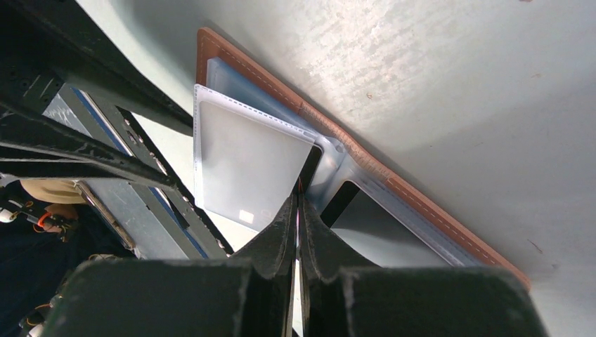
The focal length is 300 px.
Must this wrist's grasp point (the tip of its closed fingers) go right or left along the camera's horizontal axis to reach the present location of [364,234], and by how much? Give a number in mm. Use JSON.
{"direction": "right", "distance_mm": 29}

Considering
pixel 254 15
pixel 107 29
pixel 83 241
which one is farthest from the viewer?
pixel 83 241

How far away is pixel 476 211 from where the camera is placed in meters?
0.100

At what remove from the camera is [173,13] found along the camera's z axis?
0.459 feet

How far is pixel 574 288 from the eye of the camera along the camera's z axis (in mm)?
94

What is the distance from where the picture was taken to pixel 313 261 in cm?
7.4

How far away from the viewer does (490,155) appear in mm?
87

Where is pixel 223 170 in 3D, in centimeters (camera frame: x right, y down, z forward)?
(-3.9, 0.1, 15.1)

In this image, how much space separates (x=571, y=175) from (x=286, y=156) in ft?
0.305

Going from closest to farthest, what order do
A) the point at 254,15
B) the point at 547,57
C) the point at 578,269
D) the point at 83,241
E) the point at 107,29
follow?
the point at 547,57
the point at 578,269
the point at 254,15
the point at 107,29
the point at 83,241

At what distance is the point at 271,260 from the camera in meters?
0.075

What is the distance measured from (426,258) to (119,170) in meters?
0.133

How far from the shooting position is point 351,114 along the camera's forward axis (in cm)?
11.0

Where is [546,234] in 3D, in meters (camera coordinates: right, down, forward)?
(0.074, 0.020, 0.090)

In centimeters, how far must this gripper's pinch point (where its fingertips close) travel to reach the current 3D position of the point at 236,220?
5.1

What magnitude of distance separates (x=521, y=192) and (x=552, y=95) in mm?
30

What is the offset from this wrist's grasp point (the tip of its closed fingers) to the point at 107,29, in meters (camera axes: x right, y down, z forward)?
(-0.119, -0.105, 0.039)

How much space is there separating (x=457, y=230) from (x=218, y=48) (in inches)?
4.65

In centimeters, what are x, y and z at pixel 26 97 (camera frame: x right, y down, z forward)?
(-12.9, -3.3, 14.2)

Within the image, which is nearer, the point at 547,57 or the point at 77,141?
the point at 547,57

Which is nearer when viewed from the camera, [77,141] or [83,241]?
[77,141]

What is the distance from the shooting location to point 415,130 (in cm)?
9.8

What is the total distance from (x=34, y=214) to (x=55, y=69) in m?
0.830

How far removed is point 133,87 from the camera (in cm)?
13.4

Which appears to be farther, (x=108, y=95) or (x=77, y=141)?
(x=108, y=95)

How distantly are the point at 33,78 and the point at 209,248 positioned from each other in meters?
0.210

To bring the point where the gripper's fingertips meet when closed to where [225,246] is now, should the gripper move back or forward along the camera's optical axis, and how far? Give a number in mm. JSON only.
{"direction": "forward", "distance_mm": 129}
